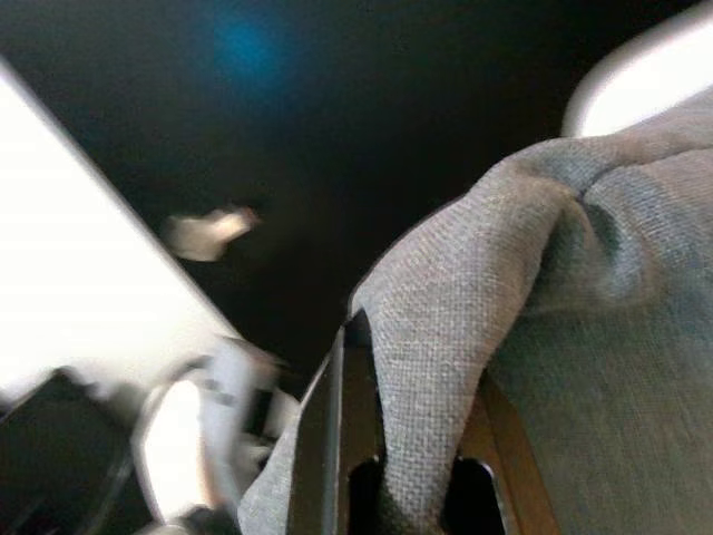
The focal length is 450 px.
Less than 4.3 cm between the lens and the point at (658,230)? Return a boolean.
false
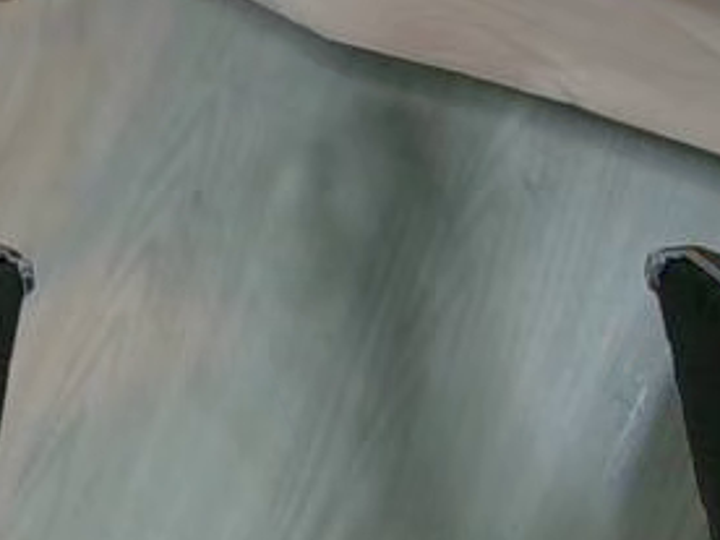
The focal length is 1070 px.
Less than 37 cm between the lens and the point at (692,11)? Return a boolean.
true
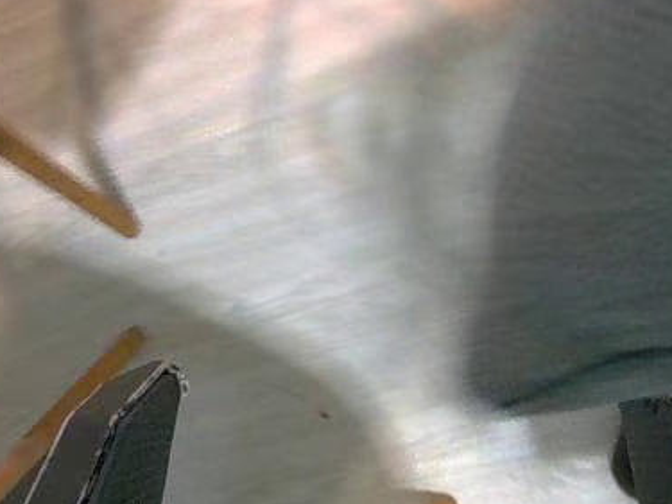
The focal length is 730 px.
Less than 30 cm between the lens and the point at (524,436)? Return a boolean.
false
